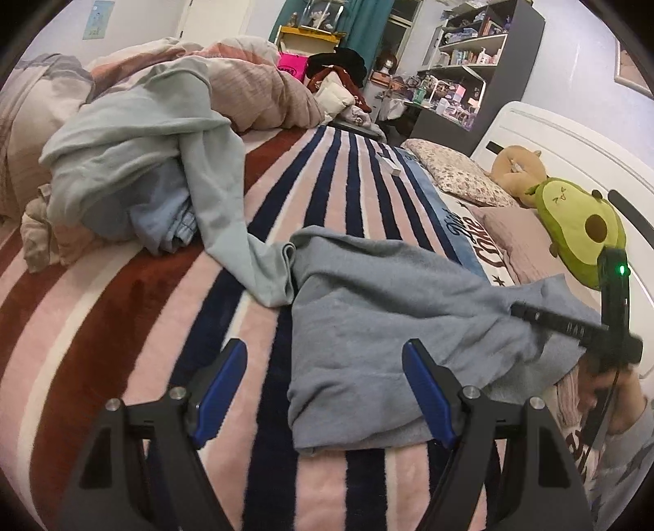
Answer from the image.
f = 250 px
I need to know: is the striped blanket near (x=172, y=311) nearer the camera than the point at (x=424, y=219) is? Answer yes or no. It may not be in the frame, in which case answer absent. Answer: Yes
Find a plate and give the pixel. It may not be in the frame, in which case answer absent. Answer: absent
How far is the point at (x=204, y=322) from where the picture was taken? A rough figure will do. Answer: 198 mm
depth from camera for the point at (x=526, y=339)
A rough figure will do. Answer: 190 mm
